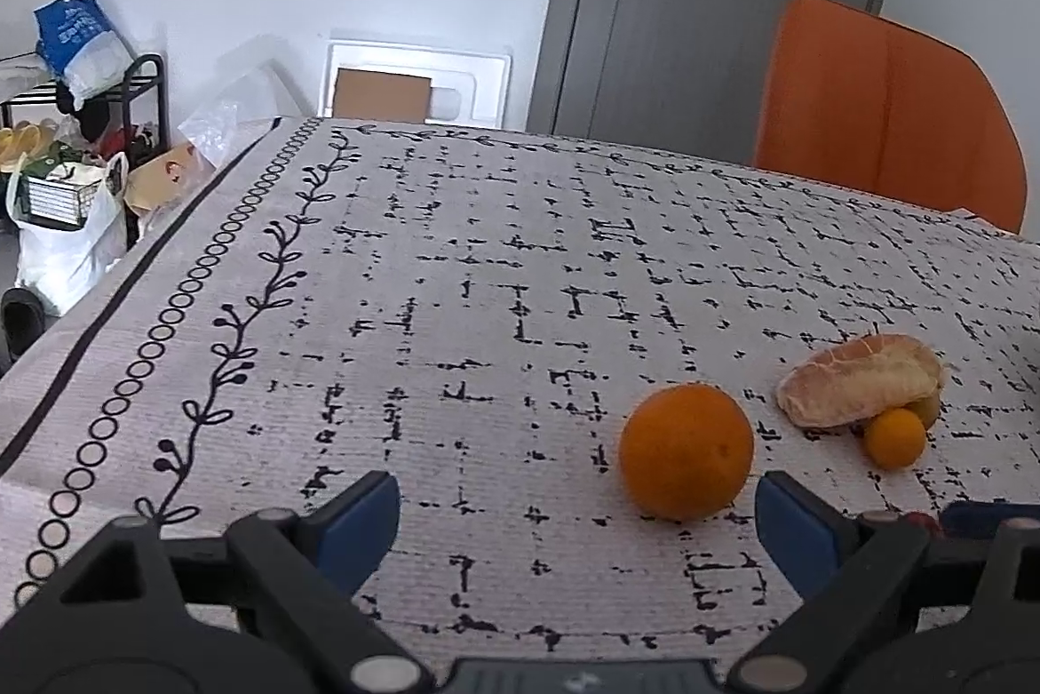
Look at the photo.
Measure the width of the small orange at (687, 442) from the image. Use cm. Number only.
3.9
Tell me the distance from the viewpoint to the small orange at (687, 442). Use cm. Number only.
18.2
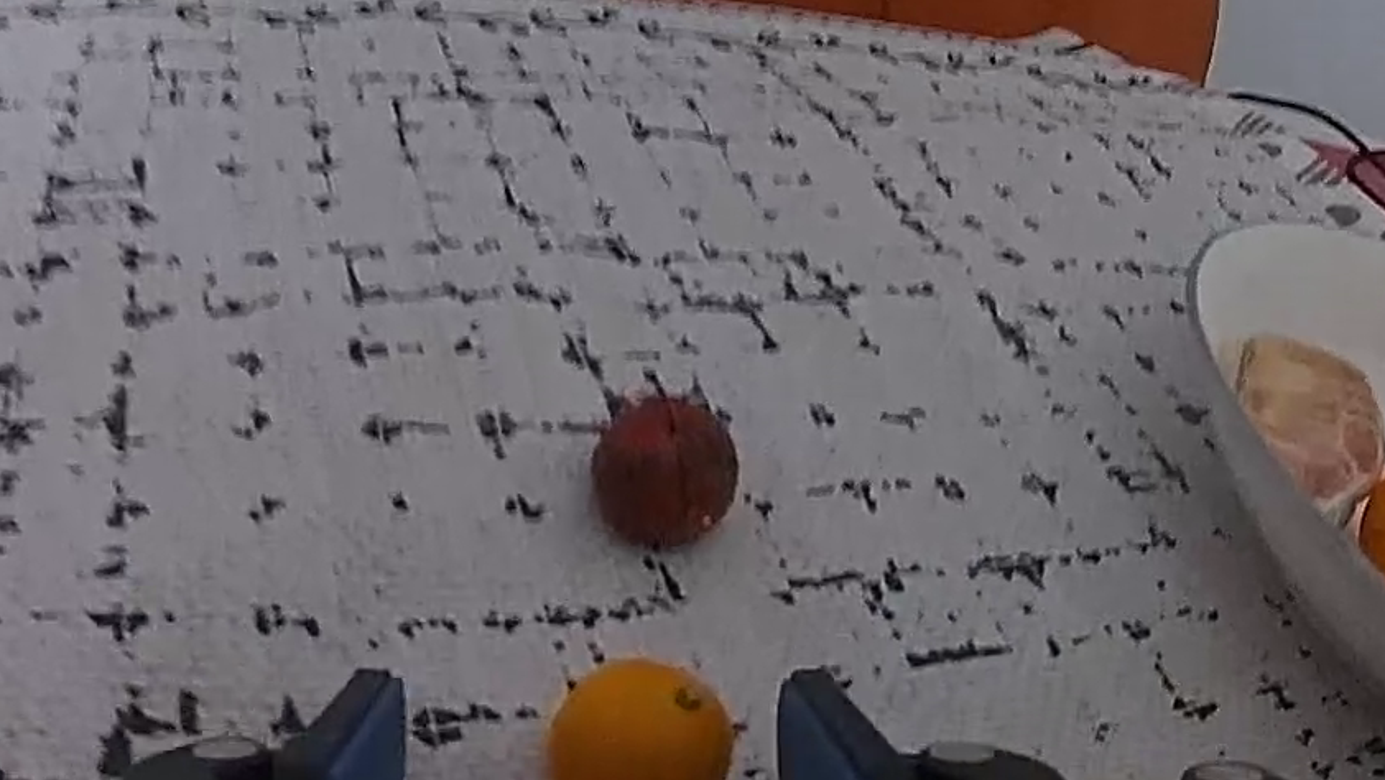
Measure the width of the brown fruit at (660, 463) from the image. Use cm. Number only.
2.4
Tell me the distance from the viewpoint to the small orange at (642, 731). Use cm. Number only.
15.7
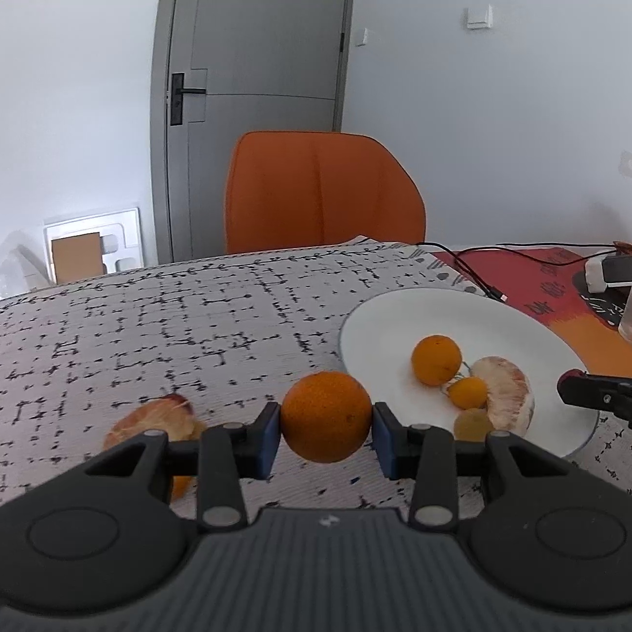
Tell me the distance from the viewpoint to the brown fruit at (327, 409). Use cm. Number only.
12.3
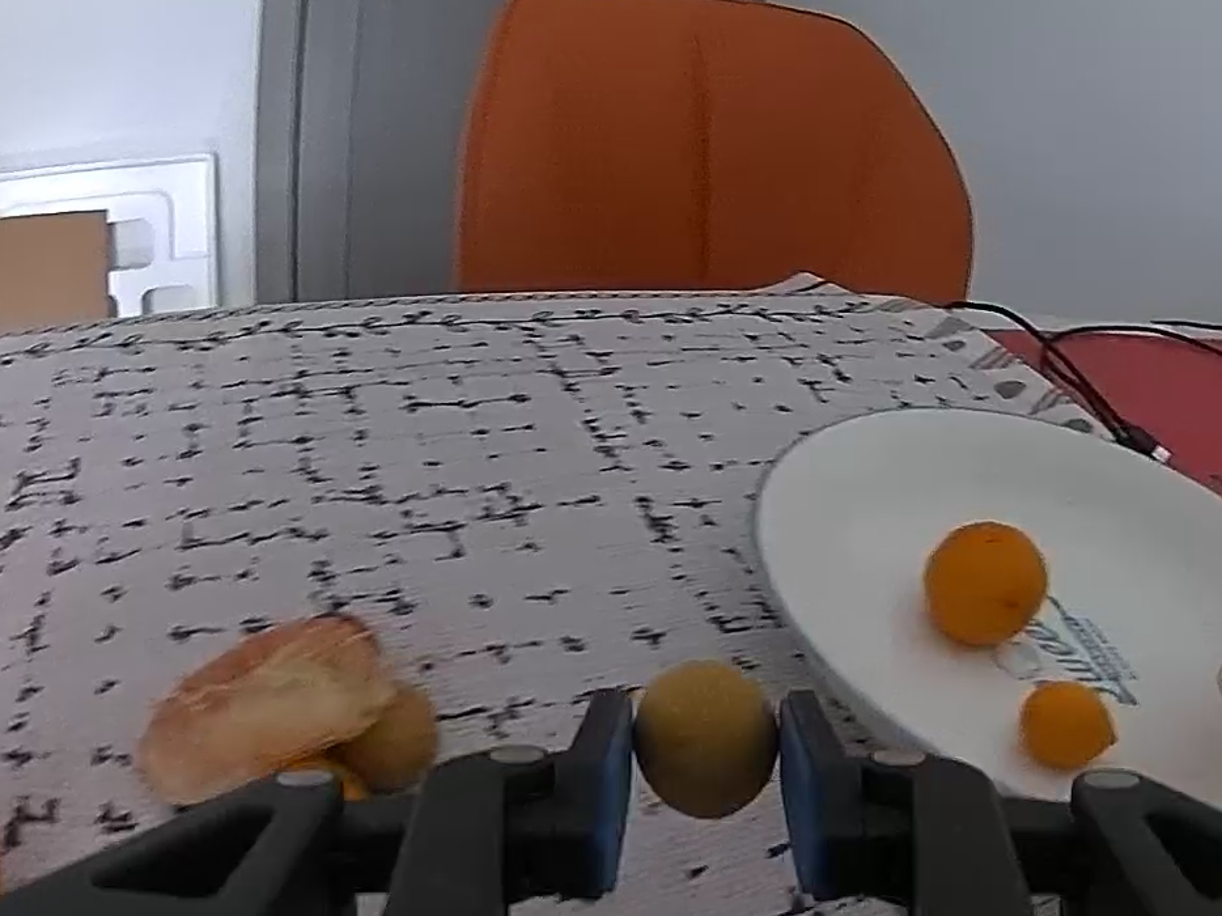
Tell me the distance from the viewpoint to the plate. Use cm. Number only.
32.9
